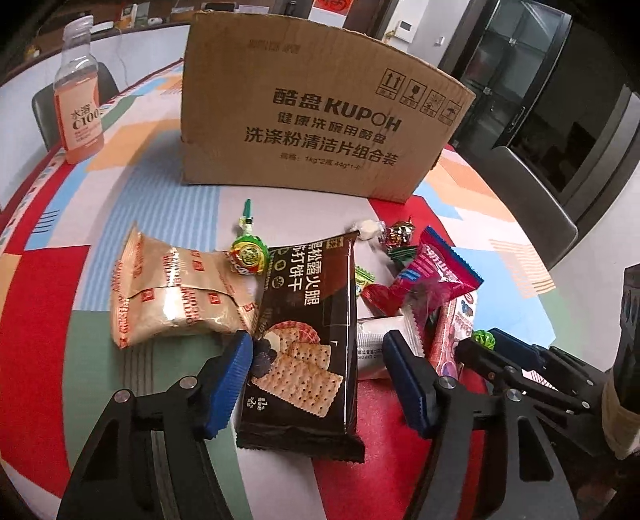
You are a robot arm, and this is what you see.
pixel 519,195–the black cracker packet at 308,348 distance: 696 millimeters
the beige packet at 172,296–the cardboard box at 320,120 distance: 155 millimeters
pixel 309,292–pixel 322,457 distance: 79 millimeters
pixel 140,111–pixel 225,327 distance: 418 millimeters
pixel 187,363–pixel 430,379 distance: 117 millimeters
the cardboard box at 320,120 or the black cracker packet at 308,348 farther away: The cardboard box
